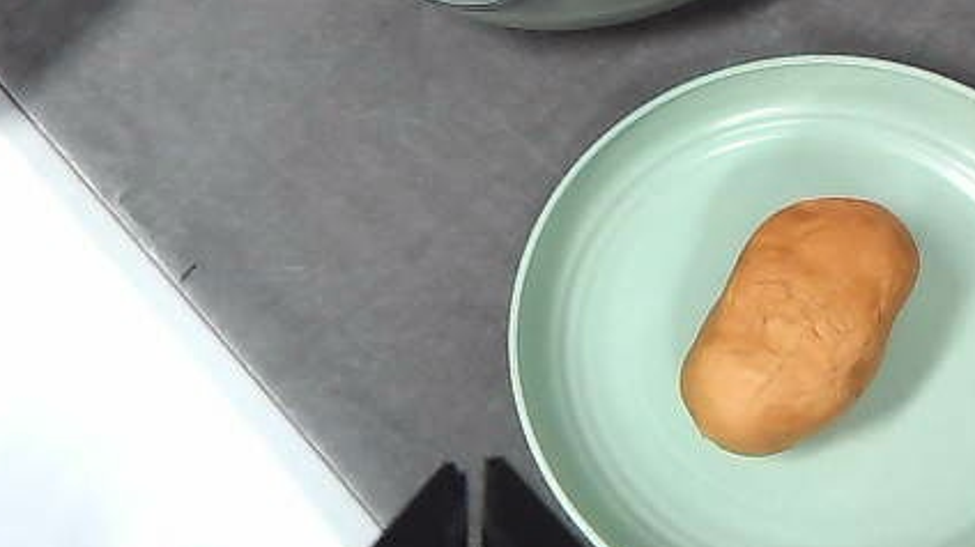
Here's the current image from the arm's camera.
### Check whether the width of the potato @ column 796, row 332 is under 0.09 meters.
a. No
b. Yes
b

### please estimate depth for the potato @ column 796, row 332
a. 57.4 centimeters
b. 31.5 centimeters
b

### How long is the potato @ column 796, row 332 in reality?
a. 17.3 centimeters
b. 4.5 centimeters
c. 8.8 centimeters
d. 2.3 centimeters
c

